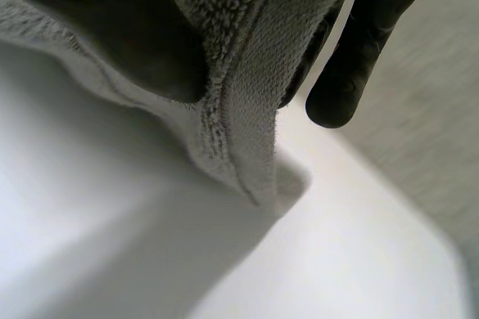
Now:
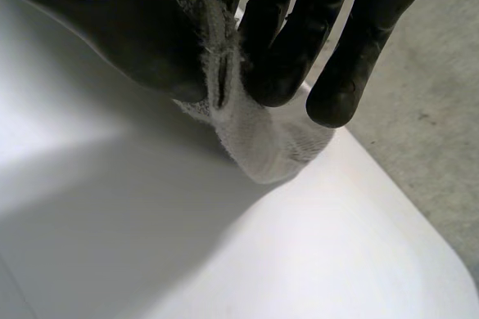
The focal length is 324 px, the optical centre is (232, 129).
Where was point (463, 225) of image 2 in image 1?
[452, 212]
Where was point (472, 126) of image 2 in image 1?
[447, 127]
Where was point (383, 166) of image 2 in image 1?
[377, 167]
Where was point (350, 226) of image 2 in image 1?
[338, 232]
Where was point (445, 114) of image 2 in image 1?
[423, 118]
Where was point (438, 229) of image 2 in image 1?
[431, 217]
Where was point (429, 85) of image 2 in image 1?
[406, 95]
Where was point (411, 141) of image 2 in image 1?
[397, 144]
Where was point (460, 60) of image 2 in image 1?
[429, 71]
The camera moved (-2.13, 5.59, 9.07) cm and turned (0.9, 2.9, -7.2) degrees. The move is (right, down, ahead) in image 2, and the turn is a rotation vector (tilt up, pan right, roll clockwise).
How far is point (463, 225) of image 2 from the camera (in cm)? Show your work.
Match in image 1: (452, 212)
Lens distortion: small
Corrected for the turn = (452, 212) rotated by (-0.9, -2.9, 7.2) degrees = (418, 240)
Shift in x = 418 − 463 = -45 px
Pixels from centre = 418 − 232 = 186 px
Depth = (focal length × move right − pixels from centre × move ahead) / shift = (324 × (-2.13) − 186 × 9.07) / (-45) = (-690.12 − 1687.02) / (-45) = -2377.14 / (-45) = 52.8 cm
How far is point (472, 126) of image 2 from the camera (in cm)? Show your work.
Match in image 1: (447, 127)
Lens distortion: small
Corrected for the turn = (447, 127) rotated by (-0.9, -2.9, 7.2) degrees = (423, 157)
Shift in x = 423 − 472 = -49 px
Pixels from centre = 423 − 232 = 191 px
Depth = (focal length × move right − pixels from centre × move ahead) / shift = (324 × (-2.13) − 191 × 9.07) / (-49) = (-690.12 − 1732.37) / (-49) = -2422.49 / (-49) = 49.4 cm
